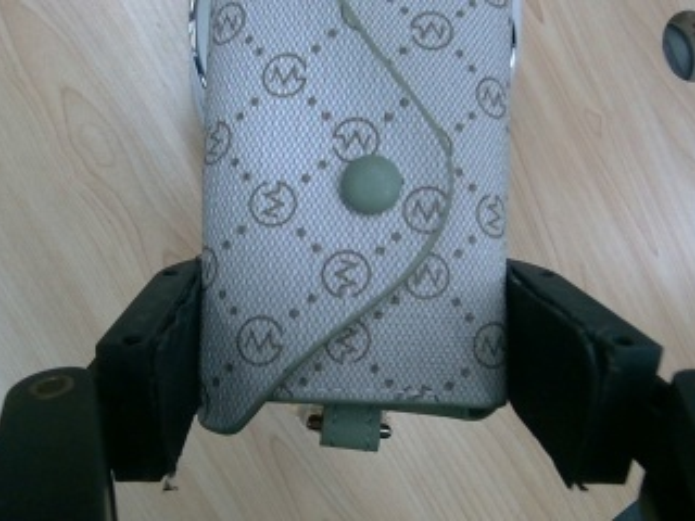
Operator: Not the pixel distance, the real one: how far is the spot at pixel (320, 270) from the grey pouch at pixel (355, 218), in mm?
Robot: My estimate is 11 millimeters.
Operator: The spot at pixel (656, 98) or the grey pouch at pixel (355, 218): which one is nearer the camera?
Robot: The grey pouch at pixel (355, 218) sits closer.
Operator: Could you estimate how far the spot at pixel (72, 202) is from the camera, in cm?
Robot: Estimated at 22.7 centimeters.
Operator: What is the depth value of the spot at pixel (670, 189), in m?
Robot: 0.340 meters, roughly.
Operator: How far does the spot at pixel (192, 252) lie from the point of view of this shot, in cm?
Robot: Estimated at 24.5 centimeters.
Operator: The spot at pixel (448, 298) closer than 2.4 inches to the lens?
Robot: no
